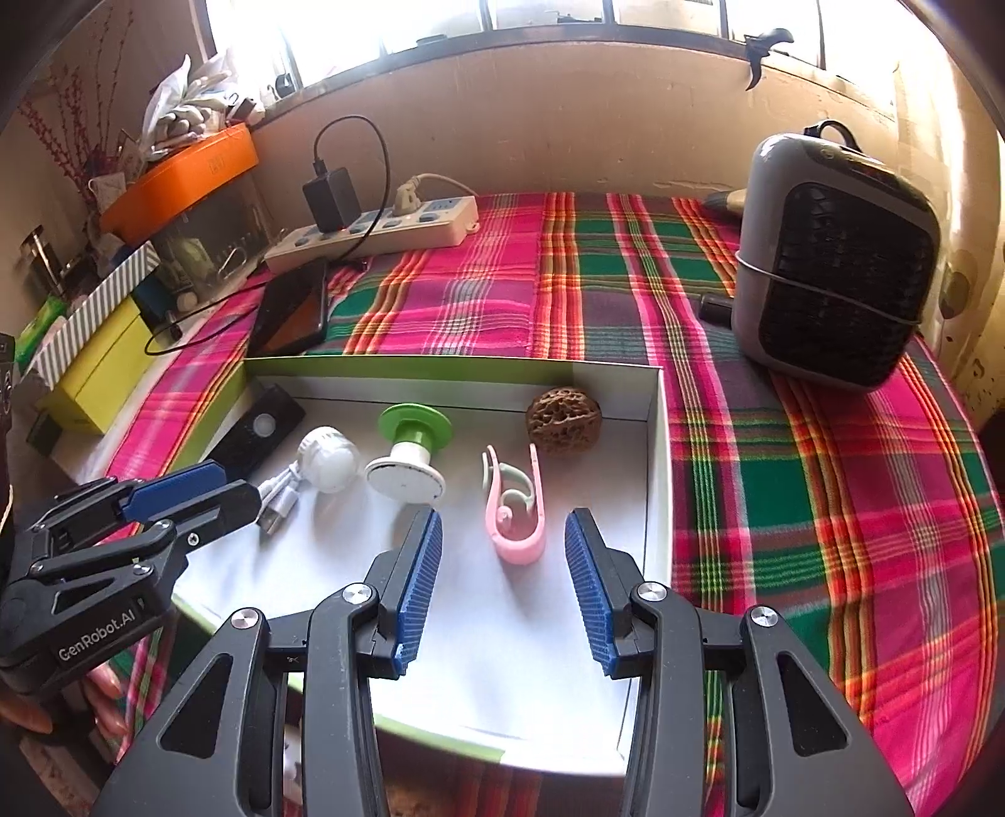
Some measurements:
> If you spun the picture half a turn, which of the pink clip or the walnut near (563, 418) would sit higher in the frame?
A: the pink clip
B: the walnut
A
> If this photo were flipped upside down, would the pink clip appear below the walnut?
A: no
B: yes
A
